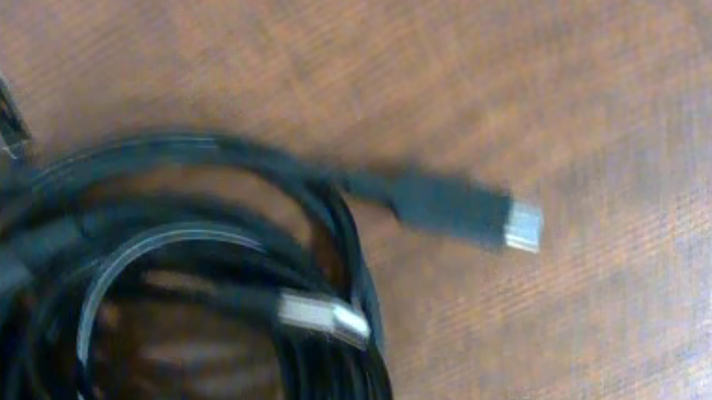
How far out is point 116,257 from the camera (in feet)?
0.432

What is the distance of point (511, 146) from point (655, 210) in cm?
3.5

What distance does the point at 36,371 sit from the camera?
0.434 feet

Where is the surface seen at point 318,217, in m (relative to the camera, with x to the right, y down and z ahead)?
(-0.009, 0.004, 0.142)

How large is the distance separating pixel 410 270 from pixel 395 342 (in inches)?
0.68

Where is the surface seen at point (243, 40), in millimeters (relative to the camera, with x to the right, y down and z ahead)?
(-27, -38, 147)

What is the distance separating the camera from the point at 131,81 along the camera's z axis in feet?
0.492

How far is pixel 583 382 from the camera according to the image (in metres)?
0.134

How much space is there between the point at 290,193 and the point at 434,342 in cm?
4.8

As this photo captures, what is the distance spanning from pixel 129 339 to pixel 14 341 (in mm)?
25

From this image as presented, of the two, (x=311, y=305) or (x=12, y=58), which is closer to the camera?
(x=311, y=305)

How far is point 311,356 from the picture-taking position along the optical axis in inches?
5.16

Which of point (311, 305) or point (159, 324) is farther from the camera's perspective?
point (159, 324)

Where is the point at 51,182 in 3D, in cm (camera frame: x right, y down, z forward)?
(-7.4, -0.4, 14.7)

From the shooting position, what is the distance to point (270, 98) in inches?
5.72

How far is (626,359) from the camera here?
13.3 cm

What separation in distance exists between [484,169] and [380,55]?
0.036m

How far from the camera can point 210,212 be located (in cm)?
14.0

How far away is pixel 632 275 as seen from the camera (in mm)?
134

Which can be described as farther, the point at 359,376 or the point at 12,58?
the point at 12,58
